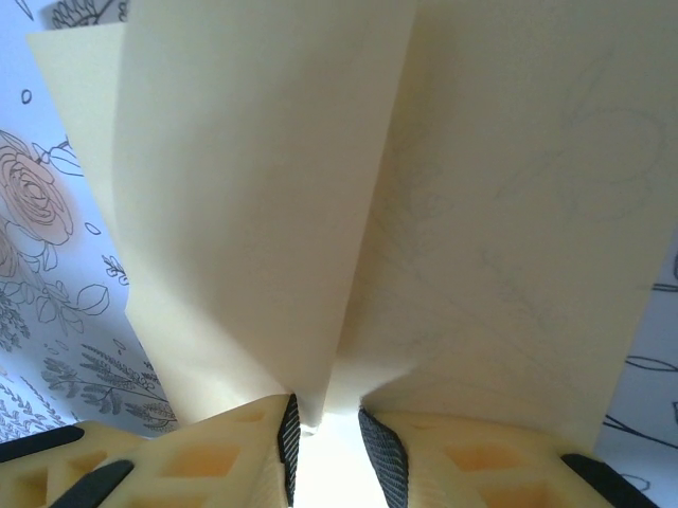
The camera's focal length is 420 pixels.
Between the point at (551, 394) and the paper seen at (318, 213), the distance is 5 centimetres.
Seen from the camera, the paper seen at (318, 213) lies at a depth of 7 centimetres.
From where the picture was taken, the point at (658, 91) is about 4 centimetres away.
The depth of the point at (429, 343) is 7 centimetres.
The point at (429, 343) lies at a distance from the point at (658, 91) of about 5 centimetres.
